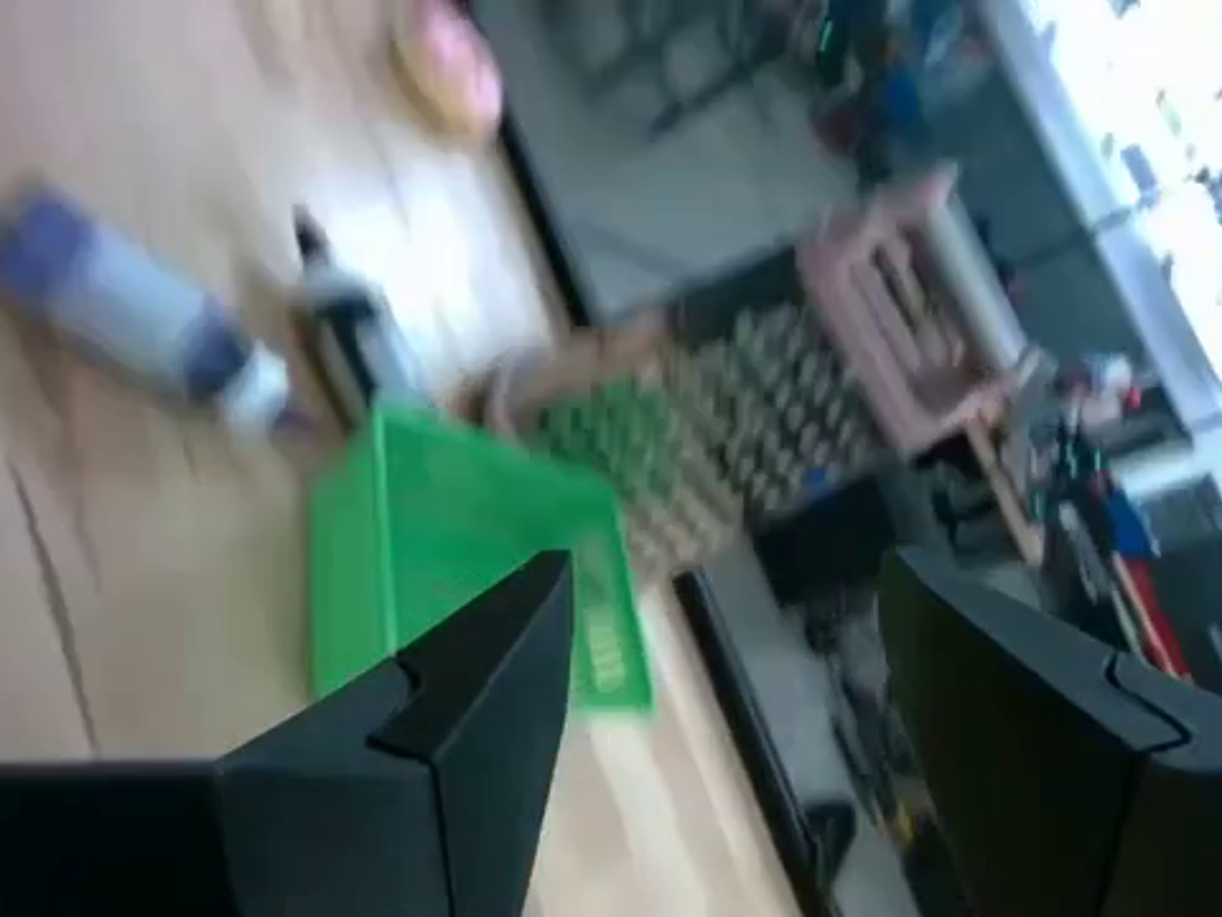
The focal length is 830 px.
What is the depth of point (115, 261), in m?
0.26
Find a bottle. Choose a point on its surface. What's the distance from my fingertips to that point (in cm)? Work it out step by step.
Where the fingertips would meet: at (750, 593), depth ~ 10.9 cm
Bottle: at (57, 263), depth ~ 24.8 cm
Ahead = object depth - fingertip depth = 24.8 - 10.9 = 13.9 cm
Right of the fingertips ~ -19.7 cm
Down from the fingertips ~ -7.6 cm
Distance = sqrt(ahead**2 + right**2 + down**2) = sqrt(13.9**2 + (-19.7)**2 + (-7.6)**2) = 25.3 cm
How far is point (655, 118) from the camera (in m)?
3.75
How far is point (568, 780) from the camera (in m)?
0.39
